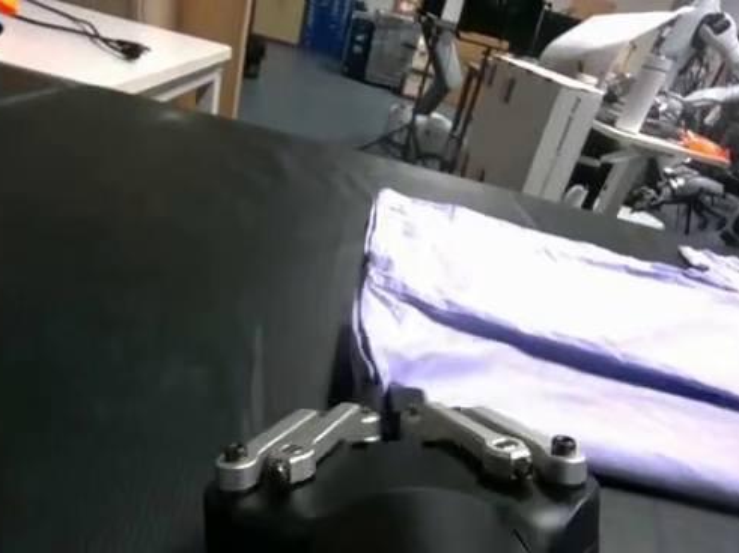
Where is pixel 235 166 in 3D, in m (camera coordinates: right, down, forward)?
(-0.124, -0.102, 0.457)

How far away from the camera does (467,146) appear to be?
191.3 cm

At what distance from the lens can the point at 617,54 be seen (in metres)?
2.124

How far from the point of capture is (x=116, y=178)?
378mm

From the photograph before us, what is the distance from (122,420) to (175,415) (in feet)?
0.065

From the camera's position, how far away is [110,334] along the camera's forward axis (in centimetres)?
23.5

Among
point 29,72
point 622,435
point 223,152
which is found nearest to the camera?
point 622,435

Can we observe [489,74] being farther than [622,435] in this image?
Yes

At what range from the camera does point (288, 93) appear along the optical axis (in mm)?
4417

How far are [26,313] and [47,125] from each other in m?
0.280

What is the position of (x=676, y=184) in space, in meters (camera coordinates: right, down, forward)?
(1.275, -0.384, 2.050)

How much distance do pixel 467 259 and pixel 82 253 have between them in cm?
26.7

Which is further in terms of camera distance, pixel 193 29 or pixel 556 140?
pixel 193 29

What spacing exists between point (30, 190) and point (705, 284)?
0.566 meters

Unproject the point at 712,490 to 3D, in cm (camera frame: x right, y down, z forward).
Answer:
(17.6, 11.0, 25.2)

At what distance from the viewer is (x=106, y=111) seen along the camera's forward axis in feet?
1.628

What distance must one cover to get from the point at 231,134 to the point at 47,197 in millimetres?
233

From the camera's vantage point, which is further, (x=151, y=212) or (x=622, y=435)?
(x=151, y=212)

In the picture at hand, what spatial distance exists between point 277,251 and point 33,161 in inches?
8.09

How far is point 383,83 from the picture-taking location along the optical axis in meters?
5.952

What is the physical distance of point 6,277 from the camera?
25.2 centimetres

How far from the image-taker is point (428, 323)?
0.965 feet

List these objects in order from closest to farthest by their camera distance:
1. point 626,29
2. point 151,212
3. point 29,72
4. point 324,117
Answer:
point 151,212 → point 29,72 → point 626,29 → point 324,117
